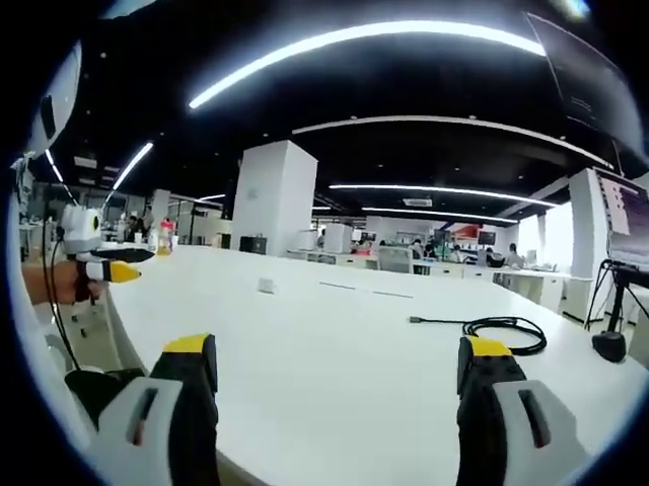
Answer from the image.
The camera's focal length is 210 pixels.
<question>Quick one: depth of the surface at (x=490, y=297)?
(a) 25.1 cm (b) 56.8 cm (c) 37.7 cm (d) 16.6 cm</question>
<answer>b</answer>
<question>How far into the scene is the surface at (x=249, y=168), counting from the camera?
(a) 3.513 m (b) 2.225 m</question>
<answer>a</answer>
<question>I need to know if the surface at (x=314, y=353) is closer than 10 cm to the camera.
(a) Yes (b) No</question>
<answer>b</answer>
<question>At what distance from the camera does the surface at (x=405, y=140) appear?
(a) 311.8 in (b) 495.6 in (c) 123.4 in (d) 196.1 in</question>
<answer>c</answer>
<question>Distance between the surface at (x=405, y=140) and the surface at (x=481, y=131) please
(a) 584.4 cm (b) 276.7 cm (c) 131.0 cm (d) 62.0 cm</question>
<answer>c</answer>
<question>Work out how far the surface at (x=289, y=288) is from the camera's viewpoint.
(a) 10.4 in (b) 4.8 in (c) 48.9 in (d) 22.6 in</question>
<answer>d</answer>
